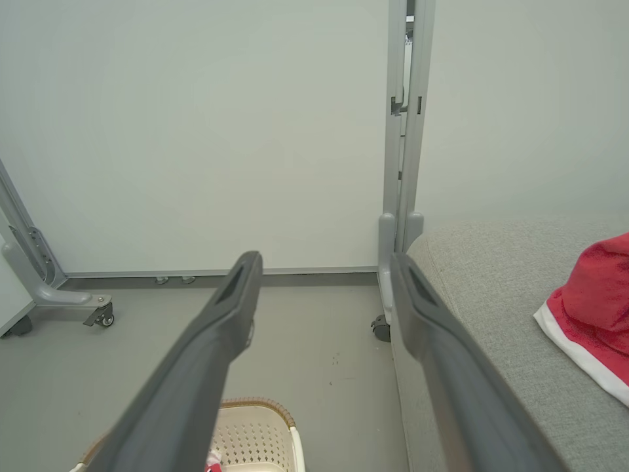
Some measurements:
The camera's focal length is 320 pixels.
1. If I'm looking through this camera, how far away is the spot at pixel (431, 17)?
About 59.4 cm
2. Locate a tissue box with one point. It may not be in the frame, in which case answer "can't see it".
can't see it
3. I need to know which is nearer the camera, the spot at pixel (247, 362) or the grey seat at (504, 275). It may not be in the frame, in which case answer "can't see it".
The grey seat at (504, 275)
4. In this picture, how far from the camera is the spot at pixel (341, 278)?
About 95.1 cm
